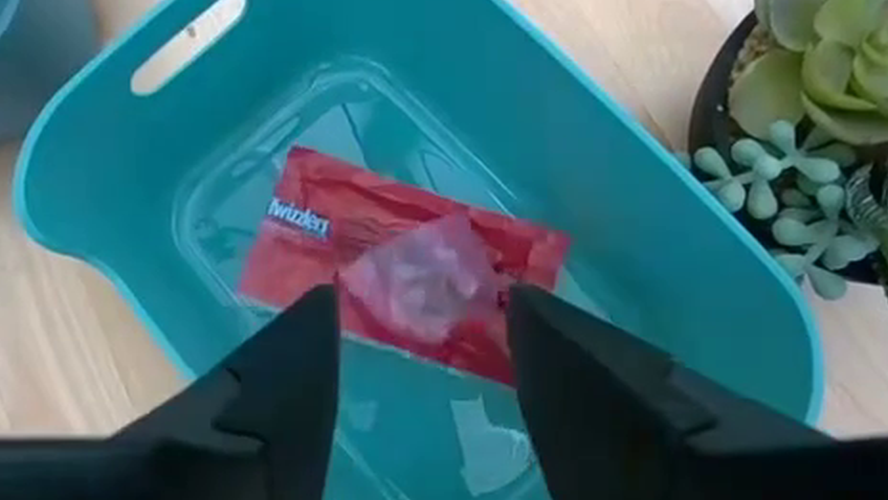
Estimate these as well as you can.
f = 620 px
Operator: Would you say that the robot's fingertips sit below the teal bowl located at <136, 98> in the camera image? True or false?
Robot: true
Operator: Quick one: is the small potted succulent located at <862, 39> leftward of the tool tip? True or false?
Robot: false
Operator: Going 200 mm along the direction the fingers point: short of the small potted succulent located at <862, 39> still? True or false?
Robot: false
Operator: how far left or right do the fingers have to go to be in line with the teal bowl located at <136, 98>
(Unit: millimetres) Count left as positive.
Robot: +85
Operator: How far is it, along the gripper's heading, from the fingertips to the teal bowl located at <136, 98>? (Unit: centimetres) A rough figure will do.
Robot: 10
